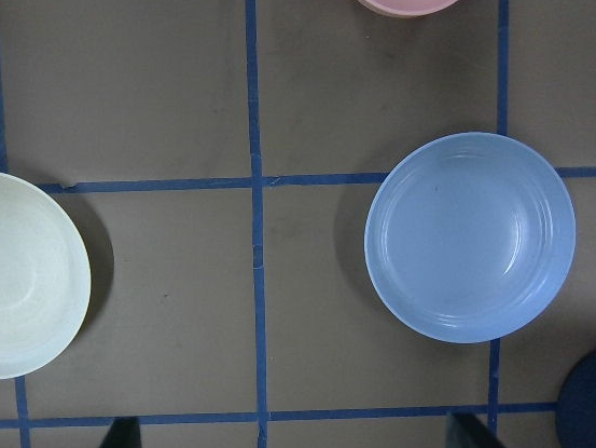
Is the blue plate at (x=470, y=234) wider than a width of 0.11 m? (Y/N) Y
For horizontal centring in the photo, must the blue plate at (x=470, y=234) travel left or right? Left
